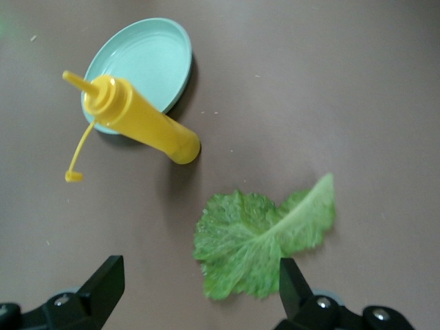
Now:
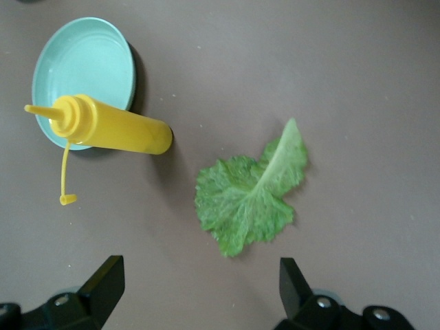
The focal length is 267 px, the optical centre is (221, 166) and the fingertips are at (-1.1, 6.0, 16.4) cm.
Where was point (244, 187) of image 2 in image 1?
[254, 228]
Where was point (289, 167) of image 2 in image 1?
[309, 224]
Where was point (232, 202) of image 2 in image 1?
[235, 240]
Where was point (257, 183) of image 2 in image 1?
[269, 230]
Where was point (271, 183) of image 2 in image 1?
[284, 235]
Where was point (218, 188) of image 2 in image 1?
[226, 219]
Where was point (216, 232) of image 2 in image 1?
[207, 265]
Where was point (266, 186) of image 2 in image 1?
[277, 236]
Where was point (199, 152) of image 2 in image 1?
[220, 177]
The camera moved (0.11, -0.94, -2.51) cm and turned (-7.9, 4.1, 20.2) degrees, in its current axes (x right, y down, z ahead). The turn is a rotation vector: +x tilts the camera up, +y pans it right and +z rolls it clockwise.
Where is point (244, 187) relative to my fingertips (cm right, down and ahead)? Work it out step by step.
In image 1: (254, 228)
Lens distortion: small
With the camera's turn undone = (254, 228) rotated by (7.9, -4.1, -20.2) degrees = (247, 179)
Shift in y = 179 - 187 = -8 px, too small to triangulate
Estimated depth ≈ 31.1 cm
Right of the camera = (x - centre x) * depth / focal length = (244 - 221) * 31.1 / 267 = 2.7 cm
Down from the camera = (y - centre y) * depth / focal length = (187 - 166) * 31.1 / 267 = 2.4 cm
Offset = (right, down, depth) - fingertips = (2.7, 2.4, 31.1) - (-1.1, 6.0, 16.4) = (3.8, -3.6, 14.7) cm
Between the fingers? no
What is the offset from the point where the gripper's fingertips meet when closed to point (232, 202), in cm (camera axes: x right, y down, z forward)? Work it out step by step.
In image 1: (235, 240)
Lens distortion: small
With the camera's turn undone = (235, 240) rotated by (7.9, -4.1, -20.2) degrees = (234, 196)
Shift in y = 196 - 202 = -6 px, too small to triangulate
Estimated depth ≈ 31.6 cm
Right of the camera = (x - centre x) * depth / focal length = (232 - 221) * 31.6 / 267 = 1.3 cm
Down from the camera = (y - centre y) * depth / focal length = (202 - 166) * 31.6 / 267 = 4.3 cm
Offset = (right, down, depth) - fingertips = (1.3, 4.3, 31.6) - (-1.1, 6.0, 16.4) = (2.4, -1.7, 15.2) cm
Between the fingers? no
